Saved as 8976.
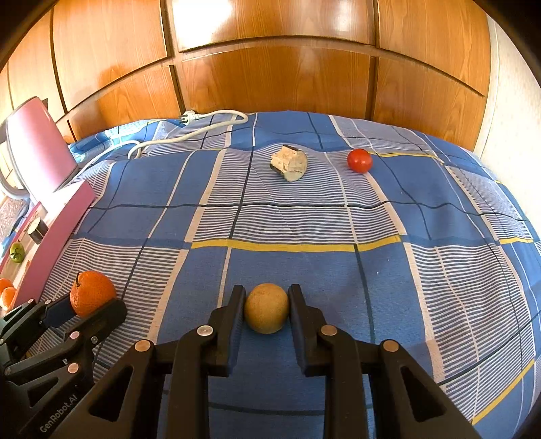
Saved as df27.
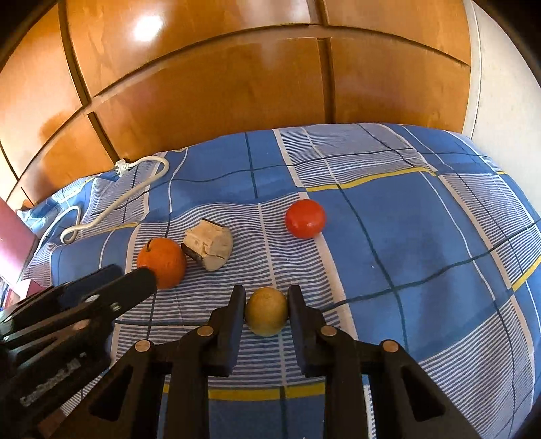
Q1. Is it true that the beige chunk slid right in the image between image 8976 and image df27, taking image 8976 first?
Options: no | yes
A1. no

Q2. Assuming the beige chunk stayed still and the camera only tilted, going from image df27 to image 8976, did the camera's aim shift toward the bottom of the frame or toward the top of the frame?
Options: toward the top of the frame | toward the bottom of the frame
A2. toward the bottom of the frame

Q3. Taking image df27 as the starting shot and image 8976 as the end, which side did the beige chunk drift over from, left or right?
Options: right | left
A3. left

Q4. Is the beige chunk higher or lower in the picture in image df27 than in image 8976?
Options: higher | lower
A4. lower

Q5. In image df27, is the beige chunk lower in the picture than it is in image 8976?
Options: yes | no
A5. yes

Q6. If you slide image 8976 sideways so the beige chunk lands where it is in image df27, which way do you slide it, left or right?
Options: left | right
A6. left

